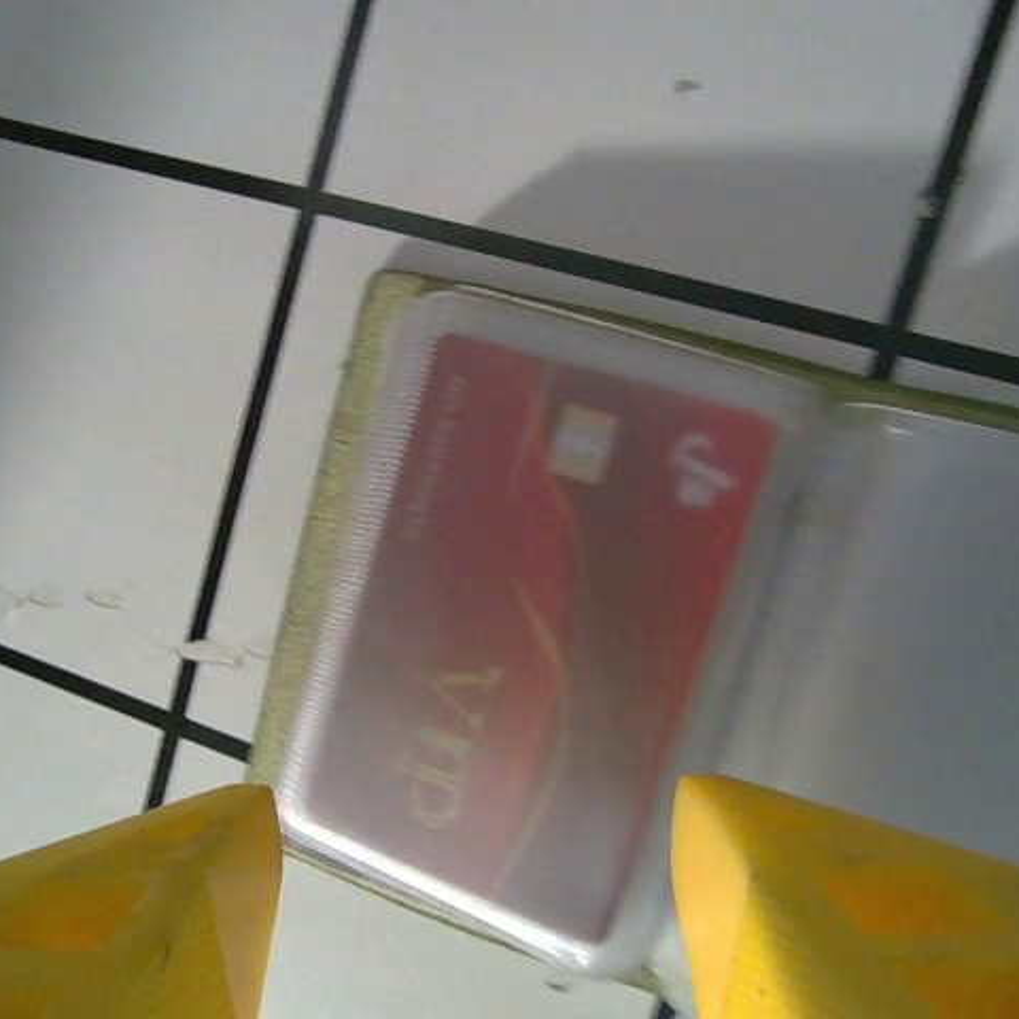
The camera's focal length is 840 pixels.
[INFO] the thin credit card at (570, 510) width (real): 5 cm
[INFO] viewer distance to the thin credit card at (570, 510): 13 cm
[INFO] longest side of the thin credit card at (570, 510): 9 cm
